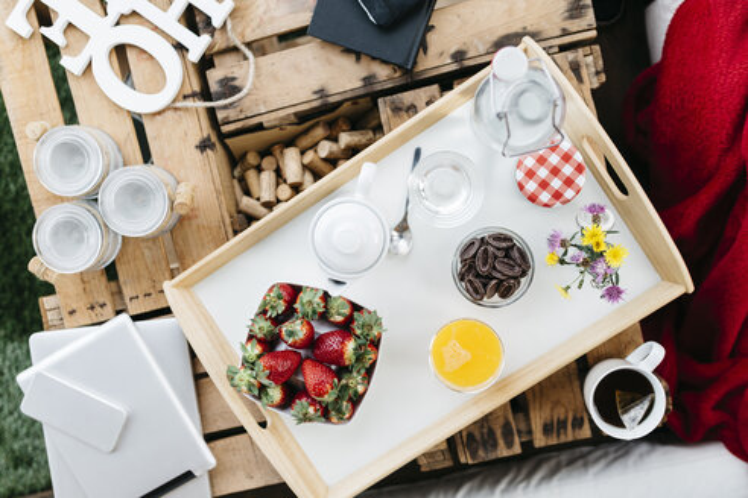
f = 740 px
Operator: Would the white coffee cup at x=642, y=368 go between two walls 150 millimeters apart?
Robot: yes
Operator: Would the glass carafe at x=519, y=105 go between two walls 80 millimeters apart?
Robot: no
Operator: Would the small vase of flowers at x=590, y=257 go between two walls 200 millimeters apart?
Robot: yes
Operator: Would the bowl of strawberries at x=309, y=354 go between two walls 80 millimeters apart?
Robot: no
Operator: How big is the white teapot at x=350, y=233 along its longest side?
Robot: 0.131 meters
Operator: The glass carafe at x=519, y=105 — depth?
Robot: 0.769 meters
